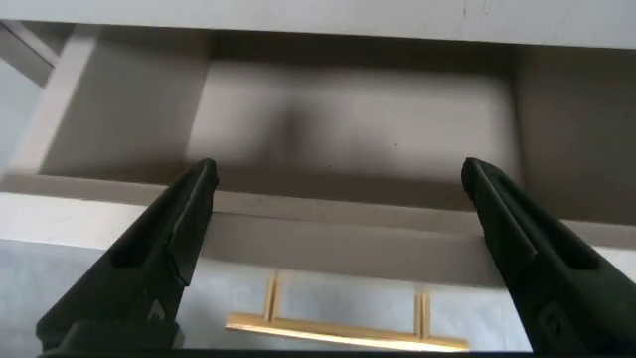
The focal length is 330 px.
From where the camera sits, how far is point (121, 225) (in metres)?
0.14
